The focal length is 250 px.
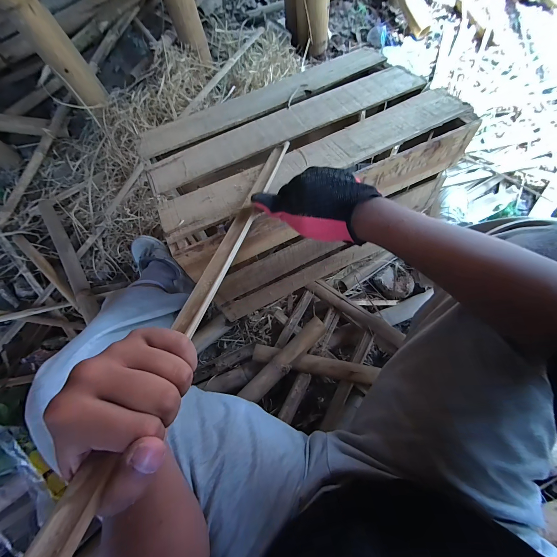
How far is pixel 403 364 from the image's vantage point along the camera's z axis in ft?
1.245

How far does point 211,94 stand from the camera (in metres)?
0.934

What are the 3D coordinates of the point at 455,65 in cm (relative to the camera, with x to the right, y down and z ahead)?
(77.9, -93.7, 111.0)

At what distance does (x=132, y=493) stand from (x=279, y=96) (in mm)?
668

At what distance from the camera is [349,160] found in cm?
43.8

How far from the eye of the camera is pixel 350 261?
0.712m

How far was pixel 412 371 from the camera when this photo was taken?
0.360 metres

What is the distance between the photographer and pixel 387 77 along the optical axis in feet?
1.750

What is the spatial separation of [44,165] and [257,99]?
1036 millimetres

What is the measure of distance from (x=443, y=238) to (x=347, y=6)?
1615 mm

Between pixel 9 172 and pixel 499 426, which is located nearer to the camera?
pixel 499 426

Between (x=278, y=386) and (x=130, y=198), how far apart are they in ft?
2.563

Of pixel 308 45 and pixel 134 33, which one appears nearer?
pixel 308 45

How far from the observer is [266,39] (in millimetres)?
1020

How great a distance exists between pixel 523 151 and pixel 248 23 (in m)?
1.182

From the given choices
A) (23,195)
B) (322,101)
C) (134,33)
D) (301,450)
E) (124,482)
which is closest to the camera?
(124,482)

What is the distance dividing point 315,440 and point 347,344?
30.3 centimetres

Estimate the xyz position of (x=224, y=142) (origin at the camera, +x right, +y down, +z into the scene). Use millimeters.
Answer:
(-108, -269, 500)

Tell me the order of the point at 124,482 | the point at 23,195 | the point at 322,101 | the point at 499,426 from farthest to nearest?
the point at 23,195 > the point at 322,101 > the point at 499,426 > the point at 124,482

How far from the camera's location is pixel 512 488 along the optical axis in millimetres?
295

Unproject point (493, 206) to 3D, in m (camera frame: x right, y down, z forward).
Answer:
(0.725, -0.243, 0.851)

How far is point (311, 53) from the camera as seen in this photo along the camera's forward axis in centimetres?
111.6

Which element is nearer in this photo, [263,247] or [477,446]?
[477,446]
